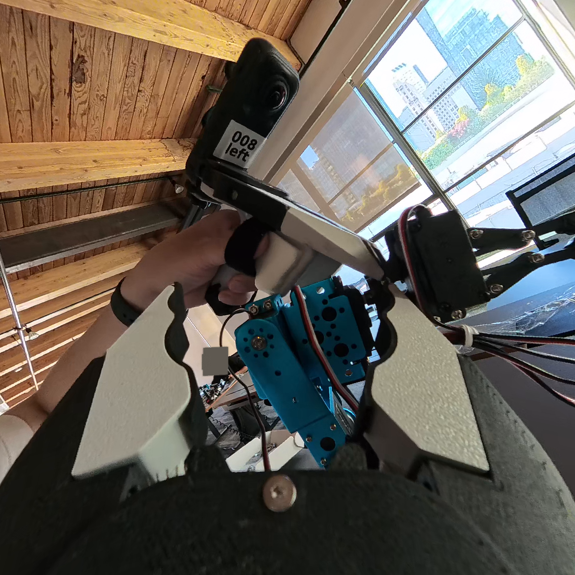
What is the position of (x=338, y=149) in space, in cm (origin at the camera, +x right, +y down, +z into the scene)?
(62.8, -170.8, 352.3)

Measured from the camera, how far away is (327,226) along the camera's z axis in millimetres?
159

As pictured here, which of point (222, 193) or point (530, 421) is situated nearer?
point (222, 193)

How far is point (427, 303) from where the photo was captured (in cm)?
11.6

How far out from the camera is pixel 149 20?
172.9 centimetres

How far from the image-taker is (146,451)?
59 mm

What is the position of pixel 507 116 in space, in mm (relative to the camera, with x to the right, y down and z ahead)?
(2018, -1564, 2644)

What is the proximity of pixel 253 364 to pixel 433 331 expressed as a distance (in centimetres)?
8.6

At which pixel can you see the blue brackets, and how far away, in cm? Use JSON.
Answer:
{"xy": [290, 357], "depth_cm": 14.0}

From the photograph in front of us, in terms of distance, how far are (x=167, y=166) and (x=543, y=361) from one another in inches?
131.25

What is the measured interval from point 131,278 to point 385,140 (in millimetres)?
3636

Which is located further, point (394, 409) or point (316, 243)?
point (316, 243)

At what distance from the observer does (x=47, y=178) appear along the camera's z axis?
7.055 feet

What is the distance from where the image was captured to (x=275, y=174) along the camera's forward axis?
399.3cm

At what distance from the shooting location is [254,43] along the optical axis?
0.613 feet

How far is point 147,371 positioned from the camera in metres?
0.08

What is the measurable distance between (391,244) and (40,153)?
299.8 cm

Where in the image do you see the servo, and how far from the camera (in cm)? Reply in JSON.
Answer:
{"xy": [440, 256], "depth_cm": 11.3}

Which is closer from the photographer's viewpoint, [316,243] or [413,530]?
[413,530]
